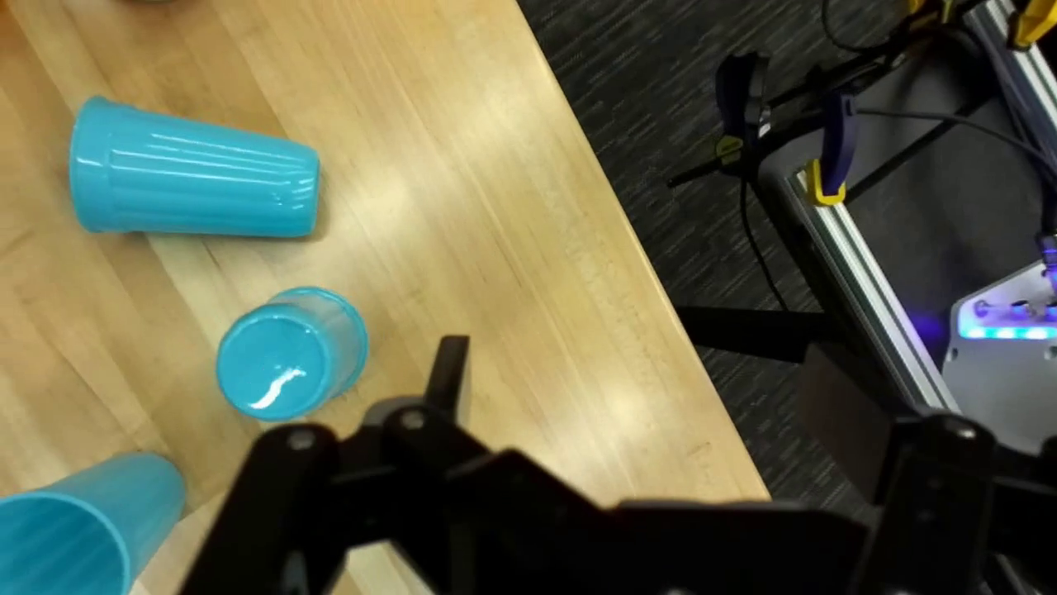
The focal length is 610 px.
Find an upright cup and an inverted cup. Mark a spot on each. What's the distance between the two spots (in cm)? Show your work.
Upright cup: pixel (124, 516), depth ≈ 27.8 cm
Inverted cup: pixel (289, 355), depth ≈ 28.8 cm
Difference in the image plane ≈ 10.2 cm
Depth difference = 28.8 - 27.8 = 1.0 cm
Total distance = √(difference in the image plane² + depth difference²) = √(10.2² + 1.0²) = 10.2 cm
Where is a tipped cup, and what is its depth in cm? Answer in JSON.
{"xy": [197, 169], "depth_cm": 33.3}
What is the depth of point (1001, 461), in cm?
11.2
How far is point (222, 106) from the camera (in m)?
0.401
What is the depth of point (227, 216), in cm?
34.5
